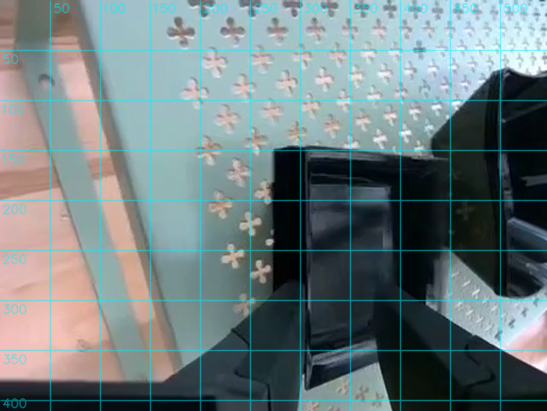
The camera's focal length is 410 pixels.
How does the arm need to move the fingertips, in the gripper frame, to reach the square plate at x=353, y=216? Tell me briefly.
Roughly 0.4 cm right, 1.4 cm up and 3.2 cm forward.
